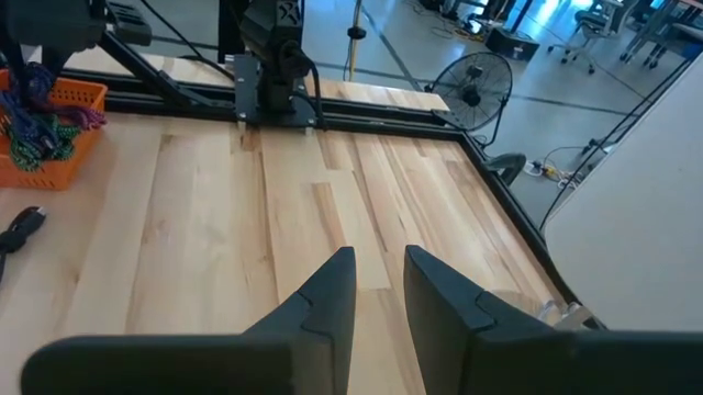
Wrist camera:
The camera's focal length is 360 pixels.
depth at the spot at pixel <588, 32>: 4488 millimeters
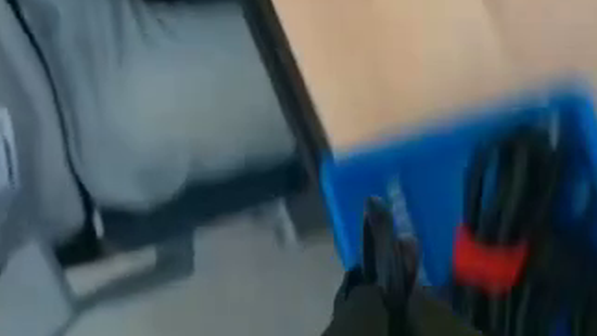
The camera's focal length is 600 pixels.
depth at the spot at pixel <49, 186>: 713 millimeters
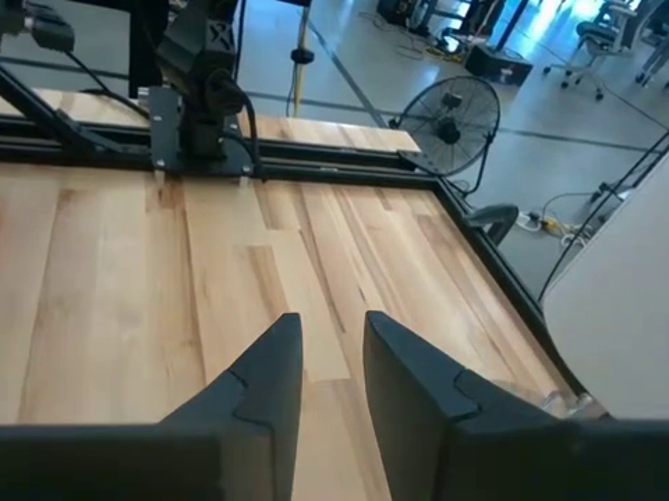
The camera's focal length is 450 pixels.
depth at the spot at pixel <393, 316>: 501 millimeters
